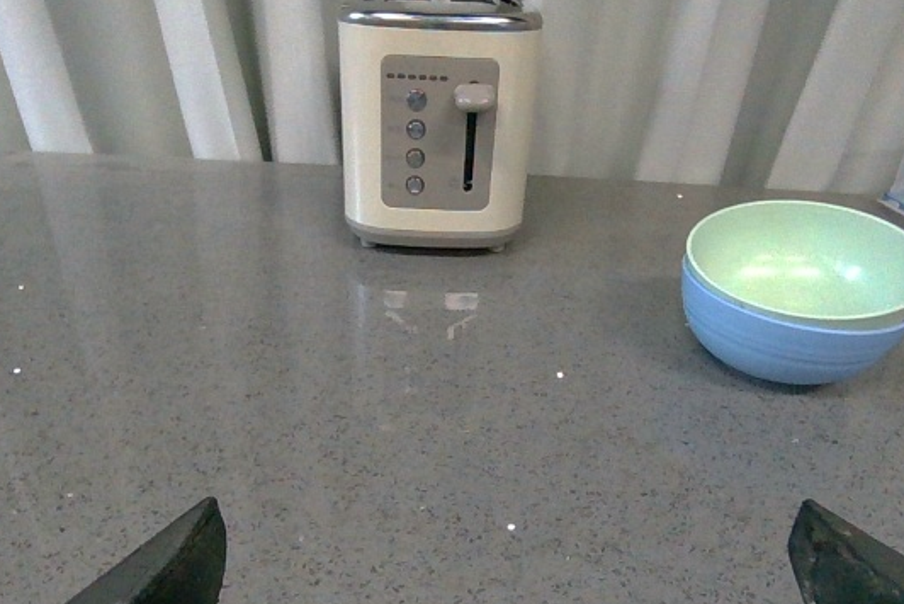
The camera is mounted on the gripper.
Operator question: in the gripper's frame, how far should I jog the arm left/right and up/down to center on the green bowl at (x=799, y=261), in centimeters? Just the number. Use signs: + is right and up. 23.9, -9.0
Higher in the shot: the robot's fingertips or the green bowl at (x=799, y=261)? the green bowl at (x=799, y=261)
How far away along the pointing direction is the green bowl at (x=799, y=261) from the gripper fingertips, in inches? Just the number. 14.2
